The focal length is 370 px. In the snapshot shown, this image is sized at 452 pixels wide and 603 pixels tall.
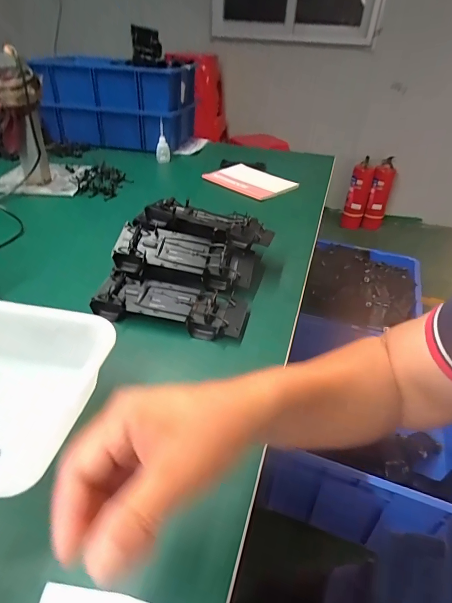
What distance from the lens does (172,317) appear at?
45.9cm

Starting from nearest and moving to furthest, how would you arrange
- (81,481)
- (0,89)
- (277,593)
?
(81,481)
(277,593)
(0,89)

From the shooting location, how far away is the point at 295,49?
229.9 cm

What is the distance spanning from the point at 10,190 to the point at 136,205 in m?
0.27

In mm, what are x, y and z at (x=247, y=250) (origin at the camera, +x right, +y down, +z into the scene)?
(32, -75, 551)

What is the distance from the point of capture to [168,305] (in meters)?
0.47

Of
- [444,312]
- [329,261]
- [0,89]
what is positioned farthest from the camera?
[329,261]

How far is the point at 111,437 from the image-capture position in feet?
0.66

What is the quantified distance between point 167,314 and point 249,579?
12.26 inches

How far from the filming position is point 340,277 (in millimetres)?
1348

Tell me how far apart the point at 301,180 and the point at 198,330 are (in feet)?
2.95

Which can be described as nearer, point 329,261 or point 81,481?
point 81,481

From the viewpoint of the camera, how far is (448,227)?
253.1 centimetres

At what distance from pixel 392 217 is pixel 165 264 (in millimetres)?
2544

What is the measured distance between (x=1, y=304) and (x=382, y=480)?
775 millimetres

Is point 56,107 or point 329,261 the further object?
point 329,261

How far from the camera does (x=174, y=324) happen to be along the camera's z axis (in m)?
0.46

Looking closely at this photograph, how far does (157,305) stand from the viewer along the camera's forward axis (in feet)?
1.55

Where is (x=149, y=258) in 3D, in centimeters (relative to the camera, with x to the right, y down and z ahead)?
(-10.6, -5.9, 51.5)

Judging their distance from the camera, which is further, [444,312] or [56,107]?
[56,107]

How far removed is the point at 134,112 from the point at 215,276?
77.0 cm

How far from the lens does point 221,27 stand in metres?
2.16

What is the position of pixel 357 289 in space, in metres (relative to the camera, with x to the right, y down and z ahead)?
(0.466, -0.044, 1.322)
